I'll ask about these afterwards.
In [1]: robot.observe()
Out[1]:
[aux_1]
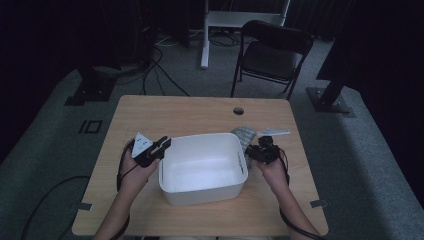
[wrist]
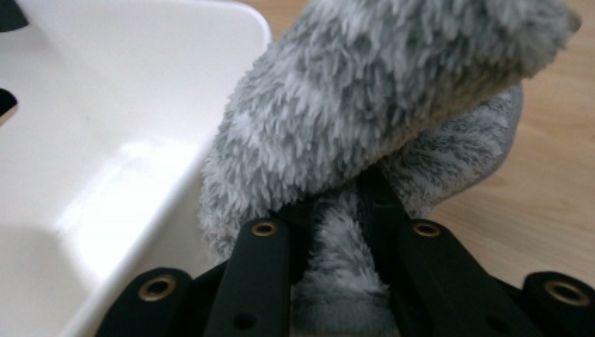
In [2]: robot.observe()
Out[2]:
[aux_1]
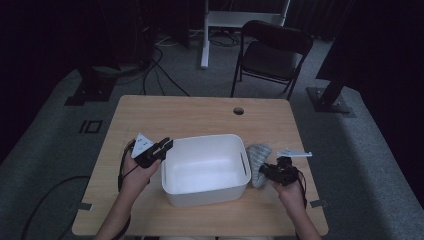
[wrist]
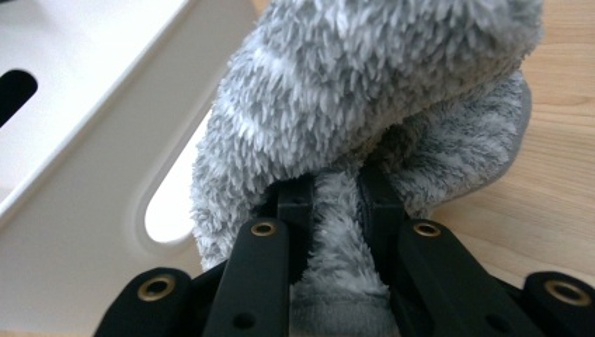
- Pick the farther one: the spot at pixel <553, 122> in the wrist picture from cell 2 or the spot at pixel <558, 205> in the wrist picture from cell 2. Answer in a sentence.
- The more distant is the spot at pixel <553, 122> in the wrist picture from cell 2.
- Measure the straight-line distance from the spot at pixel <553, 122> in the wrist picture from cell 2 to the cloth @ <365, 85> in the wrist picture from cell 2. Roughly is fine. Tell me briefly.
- approx 19 centimeters
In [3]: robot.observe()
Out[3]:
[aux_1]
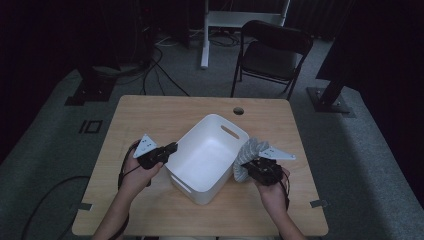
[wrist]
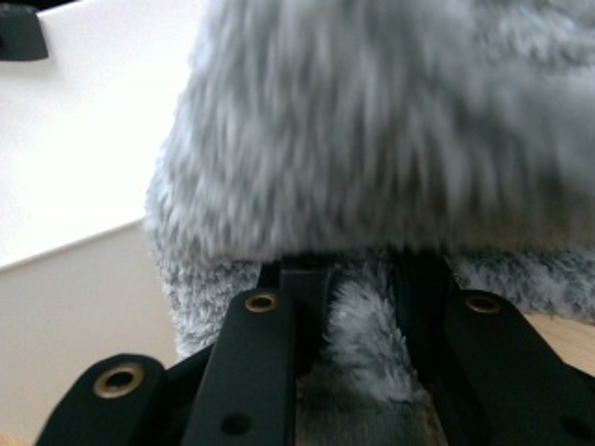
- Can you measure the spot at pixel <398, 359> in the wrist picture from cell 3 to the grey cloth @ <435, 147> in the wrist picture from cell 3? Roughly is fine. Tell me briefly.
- roughly 4 centimeters
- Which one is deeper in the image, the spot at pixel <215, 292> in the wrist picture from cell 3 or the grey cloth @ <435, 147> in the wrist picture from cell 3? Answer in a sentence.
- The spot at pixel <215, 292> in the wrist picture from cell 3 is farther.
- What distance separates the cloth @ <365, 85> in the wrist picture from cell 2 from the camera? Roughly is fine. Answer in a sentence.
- I'd say 7 centimeters.
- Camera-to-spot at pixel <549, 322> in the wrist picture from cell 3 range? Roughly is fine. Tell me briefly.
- Looks like 21 centimeters.
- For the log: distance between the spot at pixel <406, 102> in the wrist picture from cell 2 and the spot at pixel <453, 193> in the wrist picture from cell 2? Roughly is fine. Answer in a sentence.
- My estimate is 4 centimeters.
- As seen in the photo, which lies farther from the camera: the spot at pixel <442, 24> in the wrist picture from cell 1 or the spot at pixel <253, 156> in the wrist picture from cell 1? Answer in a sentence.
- I think the spot at pixel <253, 156> in the wrist picture from cell 1.
